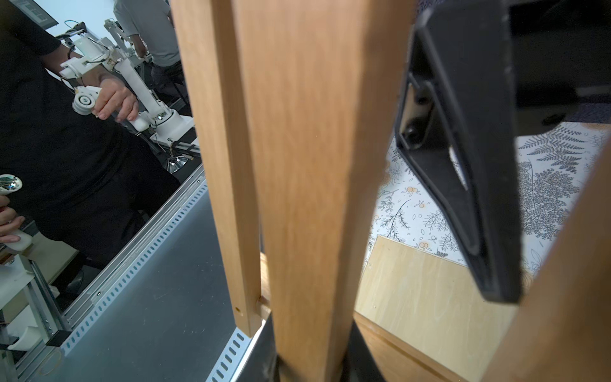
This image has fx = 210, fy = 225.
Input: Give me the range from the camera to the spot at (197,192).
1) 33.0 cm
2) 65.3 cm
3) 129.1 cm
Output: 2
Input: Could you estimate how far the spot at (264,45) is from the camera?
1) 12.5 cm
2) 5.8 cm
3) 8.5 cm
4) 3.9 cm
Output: 4
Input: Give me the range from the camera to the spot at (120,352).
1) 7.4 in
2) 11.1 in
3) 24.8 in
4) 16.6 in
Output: 4
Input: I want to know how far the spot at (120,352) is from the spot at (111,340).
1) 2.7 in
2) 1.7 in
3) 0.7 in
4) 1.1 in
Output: 2
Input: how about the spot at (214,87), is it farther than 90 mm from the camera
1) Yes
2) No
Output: 2
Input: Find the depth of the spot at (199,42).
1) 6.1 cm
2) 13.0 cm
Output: 1
